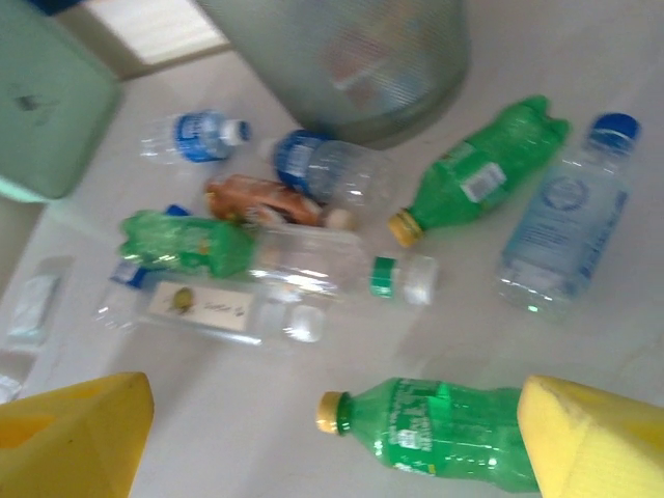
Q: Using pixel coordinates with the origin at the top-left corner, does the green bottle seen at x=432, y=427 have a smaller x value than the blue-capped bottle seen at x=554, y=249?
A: yes
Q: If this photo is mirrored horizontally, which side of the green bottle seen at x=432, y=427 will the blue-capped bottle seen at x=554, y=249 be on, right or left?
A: left
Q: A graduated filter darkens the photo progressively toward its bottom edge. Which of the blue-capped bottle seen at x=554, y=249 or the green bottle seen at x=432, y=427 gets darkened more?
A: the green bottle
